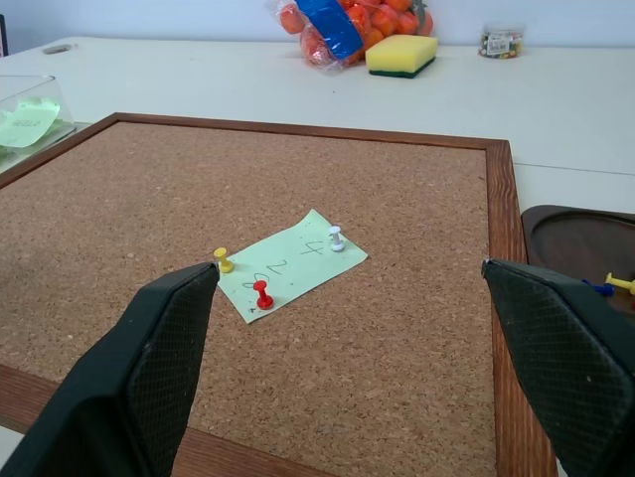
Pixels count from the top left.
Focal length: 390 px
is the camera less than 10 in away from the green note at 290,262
yep
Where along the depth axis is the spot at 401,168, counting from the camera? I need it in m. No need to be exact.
0.29 m
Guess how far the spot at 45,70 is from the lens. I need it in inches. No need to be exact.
24 in
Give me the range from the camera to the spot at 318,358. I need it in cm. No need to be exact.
16 cm
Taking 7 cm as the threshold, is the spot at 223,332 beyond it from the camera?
yep
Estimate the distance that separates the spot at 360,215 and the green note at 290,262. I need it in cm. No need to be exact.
6 cm
